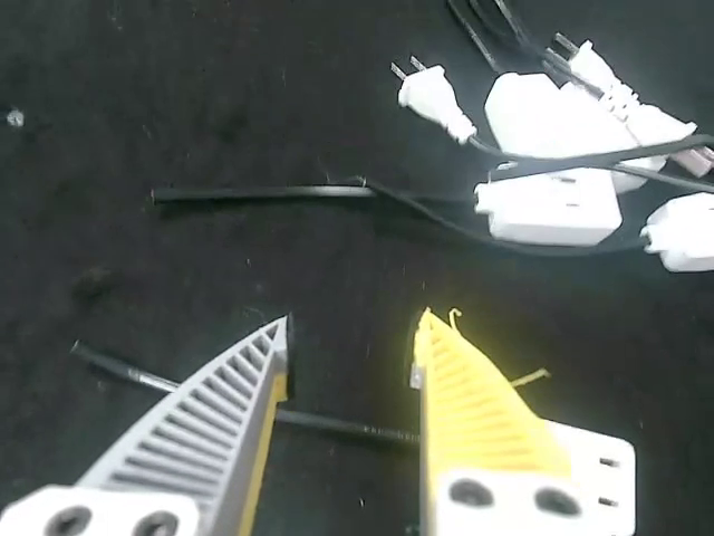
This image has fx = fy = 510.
> From this vantage point, how far off is pixel [180, 481], in mm?
78 mm
> What's the z-distance of pixel [137, 172] from the camera, in mm?
206 mm
> Please report the distance between the lens and pixel [345, 249]. (Unit: mm)
203 mm
> In this picture, how far from the camera is pixel [262, 53], in mm?
243 mm
